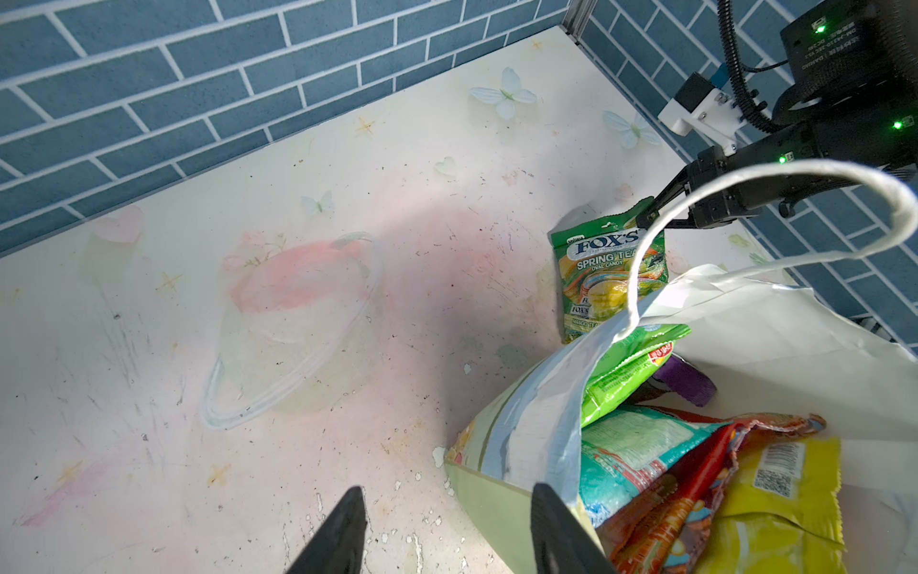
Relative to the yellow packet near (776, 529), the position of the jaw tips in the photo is higher.
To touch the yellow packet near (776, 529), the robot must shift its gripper 186 millimetres to the right, 98 millimetres down and 47 millimetres forward.
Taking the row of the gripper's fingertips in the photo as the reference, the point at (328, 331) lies above it.
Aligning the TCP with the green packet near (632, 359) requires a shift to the right.
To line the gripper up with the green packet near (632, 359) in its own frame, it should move 137 millimetres to the right and 52 millimetres down.
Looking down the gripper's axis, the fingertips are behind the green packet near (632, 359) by 134 millimetres.
